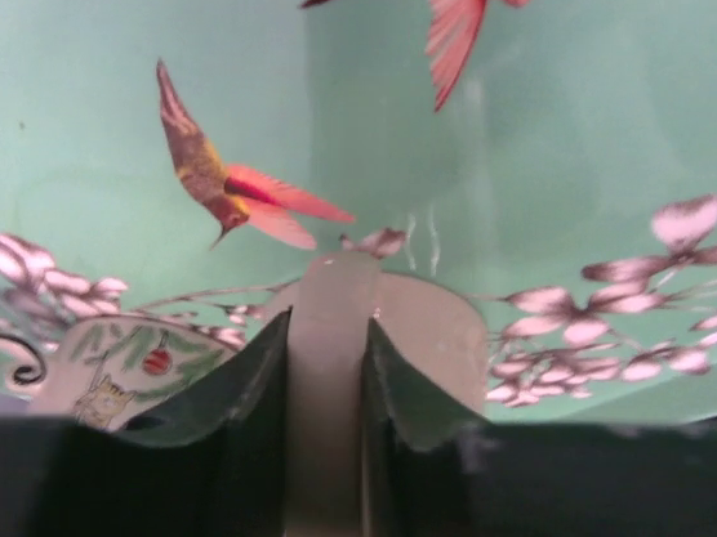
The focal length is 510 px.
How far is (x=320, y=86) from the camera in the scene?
0.12m

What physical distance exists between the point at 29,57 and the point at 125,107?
24 millimetres

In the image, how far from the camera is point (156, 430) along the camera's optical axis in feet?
0.22

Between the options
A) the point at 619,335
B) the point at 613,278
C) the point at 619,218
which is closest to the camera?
the point at 619,218

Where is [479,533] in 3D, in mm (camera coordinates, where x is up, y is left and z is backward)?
(-17, -8, -32)

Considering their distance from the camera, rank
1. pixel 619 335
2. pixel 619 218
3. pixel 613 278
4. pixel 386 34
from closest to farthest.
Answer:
1. pixel 386 34
2. pixel 619 218
3. pixel 613 278
4. pixel 619 335

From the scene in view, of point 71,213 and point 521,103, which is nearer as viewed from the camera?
point 521,103

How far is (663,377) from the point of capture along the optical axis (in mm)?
222

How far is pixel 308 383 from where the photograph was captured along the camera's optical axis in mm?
119

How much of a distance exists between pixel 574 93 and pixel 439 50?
0.03 metres

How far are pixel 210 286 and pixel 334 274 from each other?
79 millimetres

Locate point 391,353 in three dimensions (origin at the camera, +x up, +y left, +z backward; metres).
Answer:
(-0.018, -0.007, -0.110)

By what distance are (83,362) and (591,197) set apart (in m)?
0.20

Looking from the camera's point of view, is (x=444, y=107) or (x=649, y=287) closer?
(x=444, y=107)

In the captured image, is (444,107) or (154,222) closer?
(444,107)

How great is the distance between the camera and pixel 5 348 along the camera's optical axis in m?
0.21

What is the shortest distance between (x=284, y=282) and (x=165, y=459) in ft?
0.46

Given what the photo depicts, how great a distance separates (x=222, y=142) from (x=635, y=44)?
0.10 metres

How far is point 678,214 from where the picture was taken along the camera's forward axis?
0.14 m

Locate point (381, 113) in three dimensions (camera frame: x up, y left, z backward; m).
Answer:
(0.038, -0.005, -0.123)

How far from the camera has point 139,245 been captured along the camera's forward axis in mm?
176

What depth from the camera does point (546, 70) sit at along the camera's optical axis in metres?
0.11

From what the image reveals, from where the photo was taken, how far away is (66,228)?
17.1 cm
